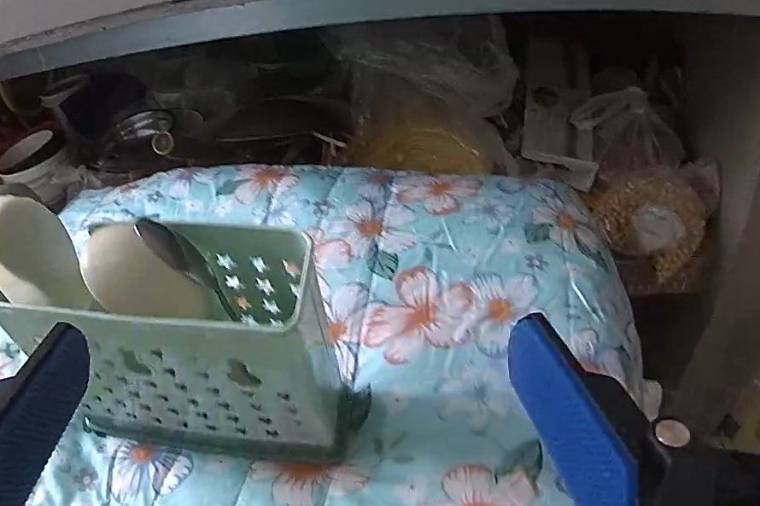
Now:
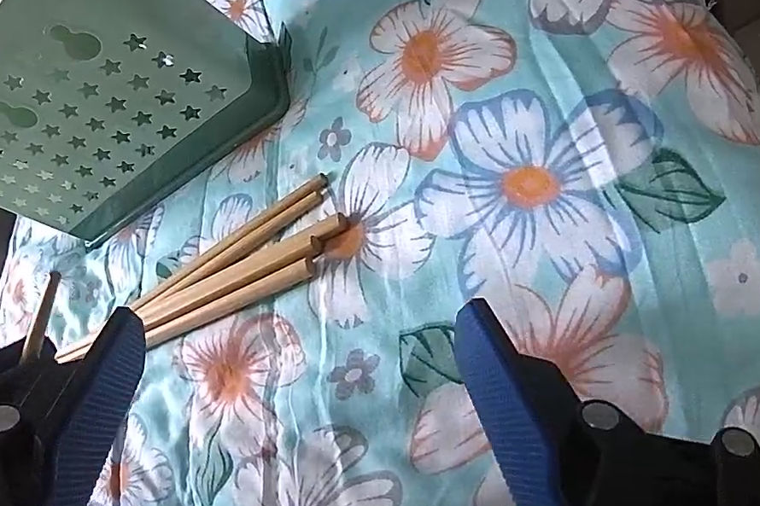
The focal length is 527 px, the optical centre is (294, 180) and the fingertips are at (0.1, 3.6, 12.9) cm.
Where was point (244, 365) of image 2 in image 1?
out of view
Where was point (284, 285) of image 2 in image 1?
out of view
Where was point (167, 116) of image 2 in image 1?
[252, 425]
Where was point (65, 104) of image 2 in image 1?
[183, 383]
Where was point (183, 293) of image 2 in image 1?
out of view
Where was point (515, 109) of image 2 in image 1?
out of view
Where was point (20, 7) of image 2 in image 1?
[225, 338]
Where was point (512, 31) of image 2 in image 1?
out of view
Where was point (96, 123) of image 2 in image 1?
[194, 402]
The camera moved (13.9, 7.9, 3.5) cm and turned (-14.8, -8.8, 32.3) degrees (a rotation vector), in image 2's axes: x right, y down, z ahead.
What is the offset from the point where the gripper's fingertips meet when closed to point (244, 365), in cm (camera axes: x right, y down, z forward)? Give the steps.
In image 1: out of view, so can't triangulate
Depth by eye ≈ 19.3 cm
Right of the camera ≈ -1.9 cm
Down from the camera ≈ 7.1 cm
Offset = (right, down, depth) − fingertips = (-1.9, 7.1, 19.3) − (0.1, 3.6, 12.9) = (-2.0, 3.5, 6.4) cm
Would the fingertips close on that exact spot? no
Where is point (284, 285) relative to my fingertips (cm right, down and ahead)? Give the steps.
In image 1: out of view, so can't triangulate
Depth by eye ≈ 19.2 cm
Right of the camera = (x − centre x) × depth / focal length = (284 − 294) × 19.2 / 527 = -0.4 cm
Down from the camera = (y − centre y) × depth / focal length = (285 − 180) × 19.2 / 527 = 3.8 cm
Offset = (right, down, depth) − fingertips = (-0.4, 3.8, 19.2) − (0.1, 3.6, 12.9) = (-0.5, 0.2, 6.3) cm
Would the fingertips close on that exact spot? no
